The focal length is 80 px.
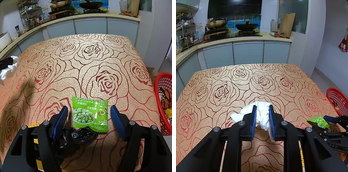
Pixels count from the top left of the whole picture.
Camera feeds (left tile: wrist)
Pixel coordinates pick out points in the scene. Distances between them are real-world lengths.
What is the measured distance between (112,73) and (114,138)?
0.442ft

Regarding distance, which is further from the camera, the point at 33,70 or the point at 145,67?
the point at 33,70

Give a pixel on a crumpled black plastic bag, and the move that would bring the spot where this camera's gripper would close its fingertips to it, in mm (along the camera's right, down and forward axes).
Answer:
(74,137), offset (-21, 27, -42)

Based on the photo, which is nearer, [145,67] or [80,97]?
[80,97]

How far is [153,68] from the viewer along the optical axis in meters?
0.744

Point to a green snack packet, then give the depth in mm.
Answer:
(90, 114), 109 mm

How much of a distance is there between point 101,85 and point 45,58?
0.226 metres

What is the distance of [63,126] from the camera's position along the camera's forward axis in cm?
9.1

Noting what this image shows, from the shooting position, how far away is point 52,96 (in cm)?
15.7

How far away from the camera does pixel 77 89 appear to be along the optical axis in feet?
0.524

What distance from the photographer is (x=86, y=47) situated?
26.1 cm

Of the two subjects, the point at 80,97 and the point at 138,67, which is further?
the point at 138,67

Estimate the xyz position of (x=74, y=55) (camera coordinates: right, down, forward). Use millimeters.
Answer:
(-35, -96, 241)

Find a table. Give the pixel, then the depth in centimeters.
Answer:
(90, 63), 20.6 centimeters

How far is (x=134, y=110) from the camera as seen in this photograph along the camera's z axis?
4.69 inches

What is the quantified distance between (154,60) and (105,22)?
0.708m

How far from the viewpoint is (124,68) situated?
0.600 ft

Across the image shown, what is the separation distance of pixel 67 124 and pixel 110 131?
0.069 m

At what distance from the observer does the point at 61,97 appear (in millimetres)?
153

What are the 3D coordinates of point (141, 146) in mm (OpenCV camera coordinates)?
(85, 95, 78)

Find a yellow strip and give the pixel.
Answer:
[36,141]
